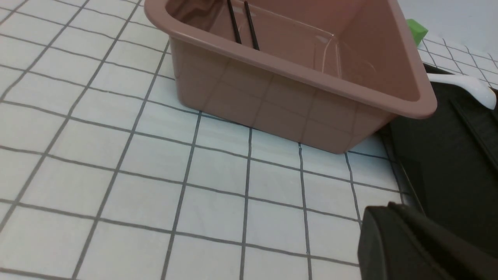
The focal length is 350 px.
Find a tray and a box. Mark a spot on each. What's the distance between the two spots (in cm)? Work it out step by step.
Tray: at (447, 163), depth ~ 36.3 cm
Box: at (272, 100), depth ~ 28.0 cm
Offset in the image plane ~ 19.2 cm
Depth offset = 36.3 - 28.0 = 8.3 cm
Total distance = sqrt(offset in the image plane**2 + depth offset**2) = sqrt(19.2**2 + 8.3**2) = 20.9 cm
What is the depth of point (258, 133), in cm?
31.9
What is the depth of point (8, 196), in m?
0.212
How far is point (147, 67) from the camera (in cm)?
33.6
